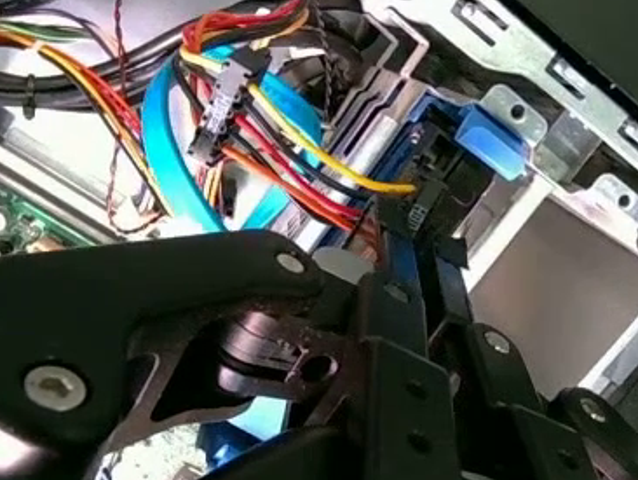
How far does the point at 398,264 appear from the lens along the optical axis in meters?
0.136

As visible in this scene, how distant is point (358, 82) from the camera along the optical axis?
277mm

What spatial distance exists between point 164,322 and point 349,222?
9.2 centimetres

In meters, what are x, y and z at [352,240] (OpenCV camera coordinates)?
(0.009, 0.000, 0.170)

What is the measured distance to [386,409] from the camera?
0.277 ft

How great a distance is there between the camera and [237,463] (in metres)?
0.078

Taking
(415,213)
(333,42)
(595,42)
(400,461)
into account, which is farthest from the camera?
(333,42)

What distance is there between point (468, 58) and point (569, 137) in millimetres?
37

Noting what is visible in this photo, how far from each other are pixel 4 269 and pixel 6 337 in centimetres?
1.2

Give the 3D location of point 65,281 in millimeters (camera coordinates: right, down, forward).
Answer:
(-30, 5, 85)

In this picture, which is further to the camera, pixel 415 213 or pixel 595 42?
pixel 415 213

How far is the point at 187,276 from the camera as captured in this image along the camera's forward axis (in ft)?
0.317

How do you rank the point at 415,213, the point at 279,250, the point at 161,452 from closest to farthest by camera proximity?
the point at 279,250 → the point at 415,213 → the point at 161,452

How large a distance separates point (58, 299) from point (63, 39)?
23.6cm

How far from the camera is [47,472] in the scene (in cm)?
6.6

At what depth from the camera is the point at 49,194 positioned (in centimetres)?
32.0

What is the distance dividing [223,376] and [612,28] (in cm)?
10.7

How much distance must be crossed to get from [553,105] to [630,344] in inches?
2.51

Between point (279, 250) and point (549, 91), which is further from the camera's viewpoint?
point (549, 91)

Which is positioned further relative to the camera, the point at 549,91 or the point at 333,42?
the point at 333,42

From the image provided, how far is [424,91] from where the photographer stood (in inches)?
6.91

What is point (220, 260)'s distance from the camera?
0.104 m

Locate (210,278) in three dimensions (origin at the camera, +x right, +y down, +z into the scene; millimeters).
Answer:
(-15, 6, 99)
